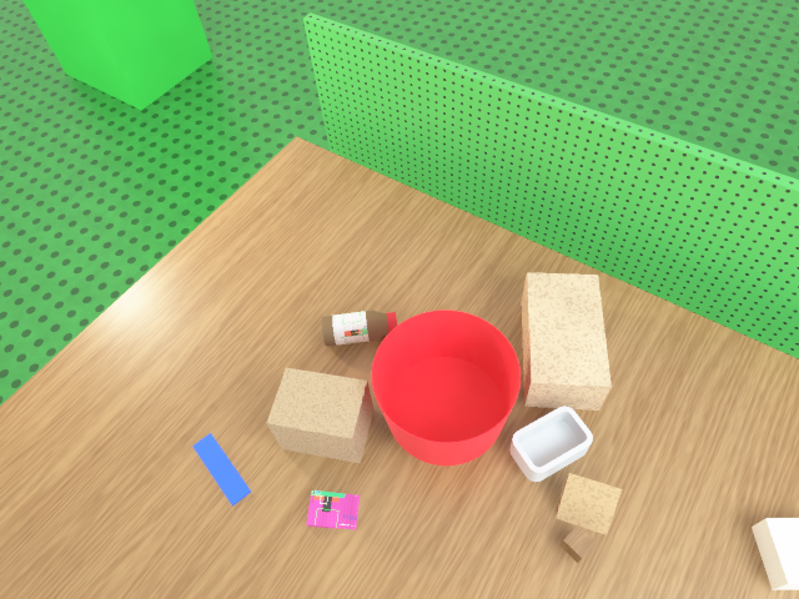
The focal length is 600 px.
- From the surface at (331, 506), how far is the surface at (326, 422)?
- Approximately 0.109 m.
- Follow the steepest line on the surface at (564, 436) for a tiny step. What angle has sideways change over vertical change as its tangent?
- Approximately 89 degrees.
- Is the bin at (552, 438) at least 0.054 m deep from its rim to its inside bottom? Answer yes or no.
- No.
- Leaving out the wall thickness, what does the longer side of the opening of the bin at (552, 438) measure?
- Approximately 0.076 m.
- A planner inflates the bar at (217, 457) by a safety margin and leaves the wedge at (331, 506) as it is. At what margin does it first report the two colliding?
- Approximately 0.077 m.
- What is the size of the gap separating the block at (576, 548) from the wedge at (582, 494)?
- Approximately 0.006 m.
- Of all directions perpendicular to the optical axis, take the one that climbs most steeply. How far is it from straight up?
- Approximately 55 degrees.
